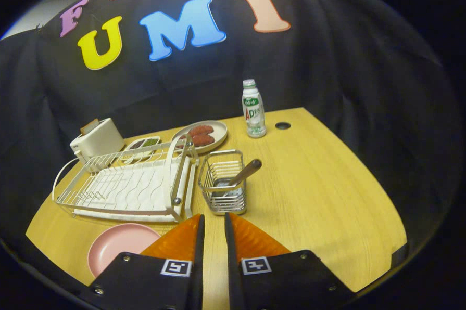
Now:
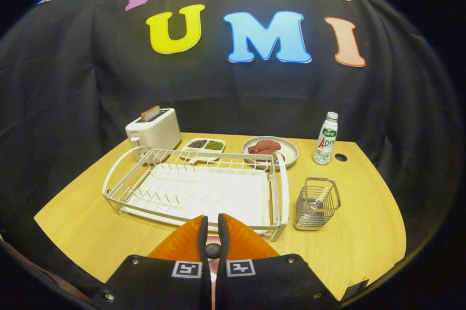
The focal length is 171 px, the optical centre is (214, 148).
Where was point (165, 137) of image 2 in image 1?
[104, 145]
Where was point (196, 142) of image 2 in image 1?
[136, 144]
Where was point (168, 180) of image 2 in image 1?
[106, 182]
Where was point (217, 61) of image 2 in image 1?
[141, 64]
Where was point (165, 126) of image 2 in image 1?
[102, 135]
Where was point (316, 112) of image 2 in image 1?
hidden
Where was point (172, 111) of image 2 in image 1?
[108, 120]
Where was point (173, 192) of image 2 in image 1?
[110, 191]
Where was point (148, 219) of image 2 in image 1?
[90, 217]
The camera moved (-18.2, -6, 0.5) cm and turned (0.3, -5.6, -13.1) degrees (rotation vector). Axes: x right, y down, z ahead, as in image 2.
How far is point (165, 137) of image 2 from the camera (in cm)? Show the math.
Match in image 1: (104, 145)
Lens distortion: too large to triangulate
Depth by eye ≈ 63.1 cm
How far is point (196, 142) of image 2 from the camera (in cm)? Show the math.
Match in image 1: (136, 144)
Lens distortion: too large to triangulate
Depth by eye ≈ 72.9 cm
